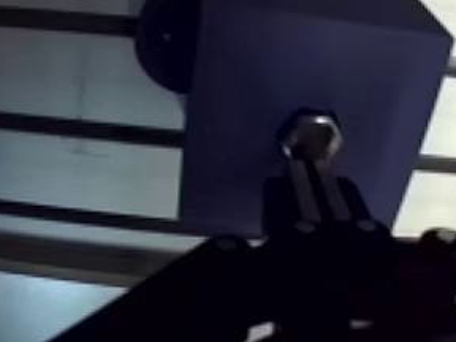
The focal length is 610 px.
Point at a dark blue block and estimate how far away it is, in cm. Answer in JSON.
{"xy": [323, 40], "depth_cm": 16.7}
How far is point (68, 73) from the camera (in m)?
0.25
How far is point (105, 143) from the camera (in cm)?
26.8
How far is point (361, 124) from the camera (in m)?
0.18
